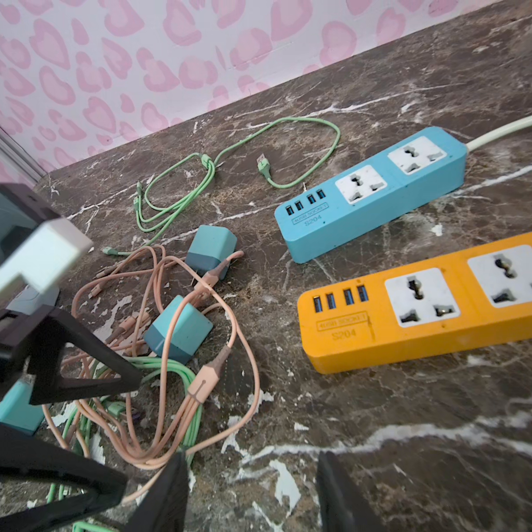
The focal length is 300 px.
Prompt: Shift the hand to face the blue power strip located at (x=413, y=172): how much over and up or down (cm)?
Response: Right 13.3 centimeters / up 4.3 centimeters.

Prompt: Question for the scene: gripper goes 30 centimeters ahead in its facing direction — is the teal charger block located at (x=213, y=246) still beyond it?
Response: No.

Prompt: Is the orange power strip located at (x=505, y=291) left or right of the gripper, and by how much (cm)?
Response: Right 14.7 centimeters.

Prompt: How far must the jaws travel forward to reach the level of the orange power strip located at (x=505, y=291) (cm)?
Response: 8.7 centimeters.

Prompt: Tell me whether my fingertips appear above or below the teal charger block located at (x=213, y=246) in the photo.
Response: Below.

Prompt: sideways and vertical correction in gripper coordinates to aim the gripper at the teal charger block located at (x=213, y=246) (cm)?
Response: Left 3.8 centimeters / down 2.7 centimeters.

